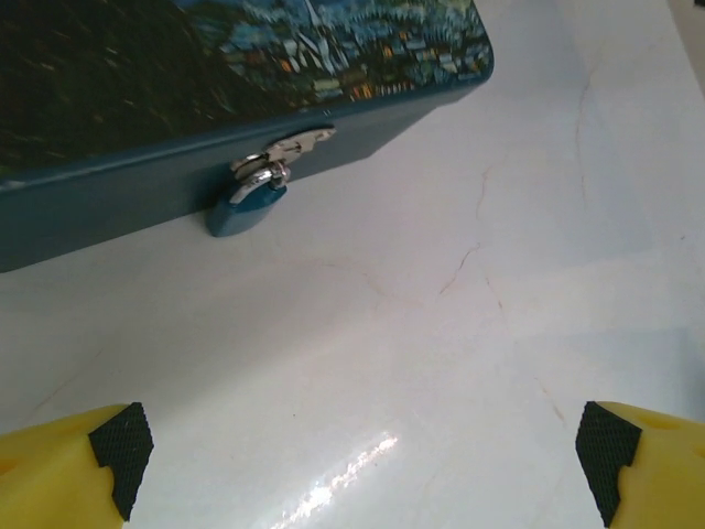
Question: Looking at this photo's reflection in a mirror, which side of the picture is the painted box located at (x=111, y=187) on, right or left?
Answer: right

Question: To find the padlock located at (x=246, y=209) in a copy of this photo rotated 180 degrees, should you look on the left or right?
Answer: right

